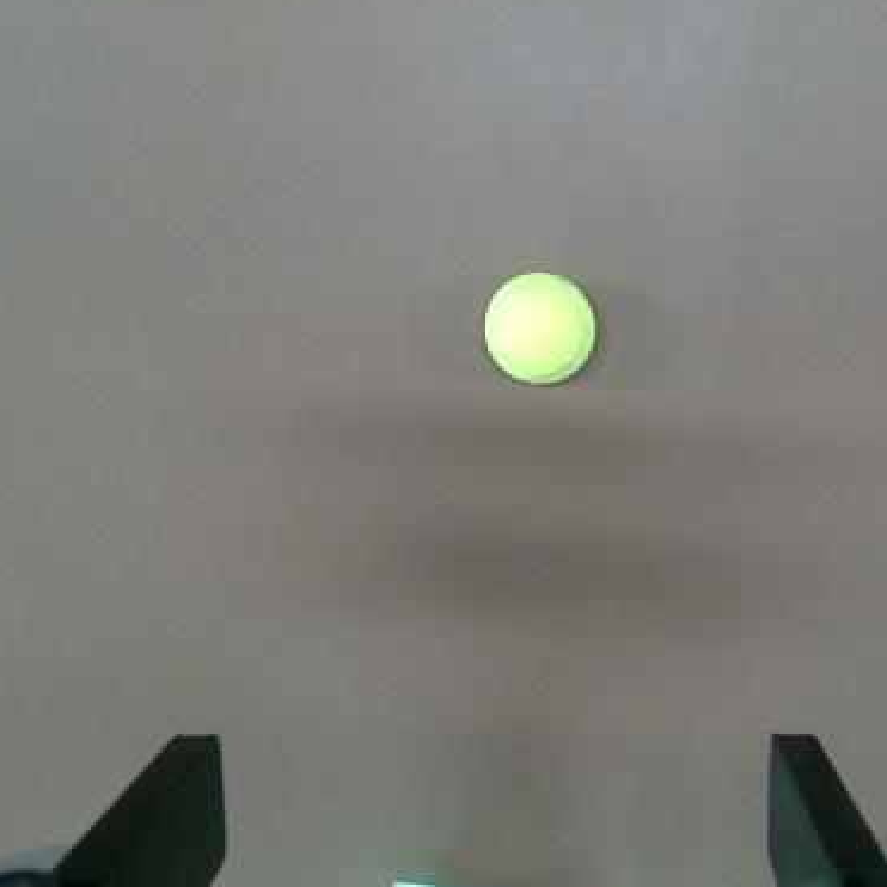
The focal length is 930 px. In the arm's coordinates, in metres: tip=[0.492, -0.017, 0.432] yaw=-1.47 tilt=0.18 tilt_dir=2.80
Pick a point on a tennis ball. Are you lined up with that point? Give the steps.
Tennis ball: at (541, 328)
Going straight down, the gripper lands at: (588, 342)
Error right in the image ~ -0.026 m
Error up in the image ~ 0.010 m
Image right, in the arm's axes = (cos(yaw), sin(yaw)) = (cos(-1.47), sin(-1.47)) = (0.101, -0.995)
Image up, in the arm's axes = (-sin(yaw), cos(yaw)) = (0.995, 0.101)
Move = error right * image right + error up * image up = -0.026 * (0.101, -0.995) + 0.010 * (0.995, 0.101) = (0.007, 0.027) m
Goal = tip + move = (0.492, -0.017) + (0.007, 0.027) = (0.499, 0.010) m
Distance to move = sqrt(0.007**2 + 0.027**2) = 0.028 m
Lined up (within 0.02 m)? 0.028 >= 0.02, so no
